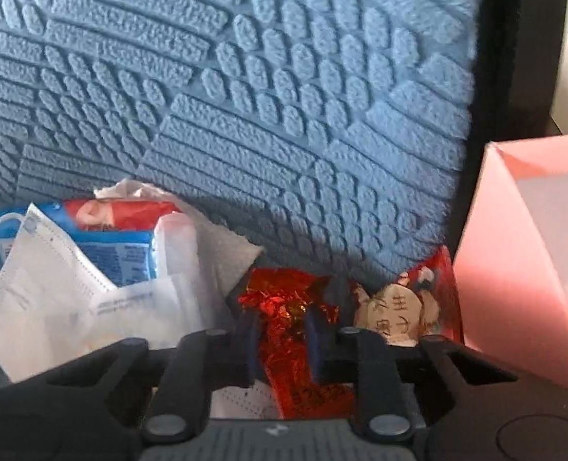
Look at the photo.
distance camera the point at 236,423
Use centimeters. Tell me briefly.
Looking through the camera, the point at 236,423 is about 5.8 centimeters away.

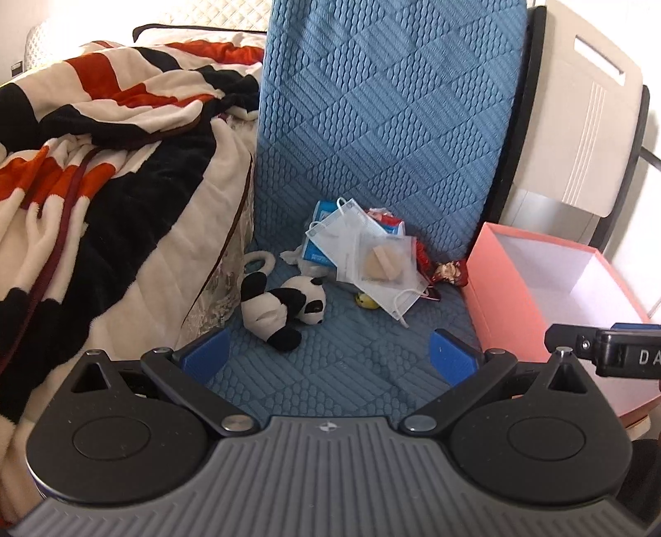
distance camera the point at 388,224
Use centimeters. Tell me briefly.
Looking through the camera, the point at 388,224 is about 48.7 centimeters away.

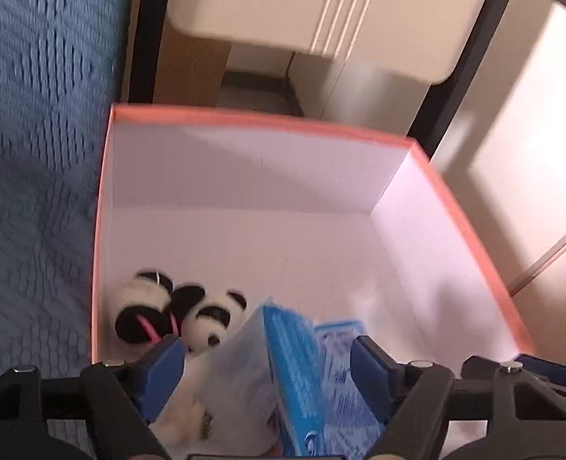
distance camera the point at 503,7
Use centimeters. Tell me briefly.
Looking through the camera, the point at 503,7 is about 33.2 centimeters away.

